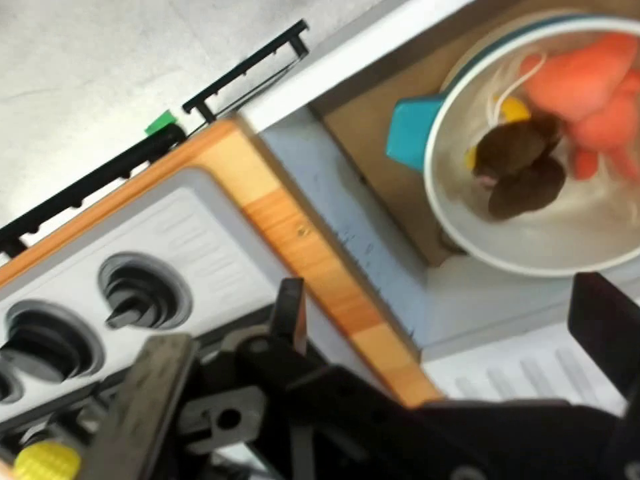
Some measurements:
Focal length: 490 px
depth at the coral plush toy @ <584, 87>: 0.215 metres
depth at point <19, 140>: 0.990 metres
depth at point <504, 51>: 0.187 metres
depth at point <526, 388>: 0.257 metres
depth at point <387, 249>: 0.284 metres
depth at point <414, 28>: 0.176 metres
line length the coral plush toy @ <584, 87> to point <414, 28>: 0.096 metres
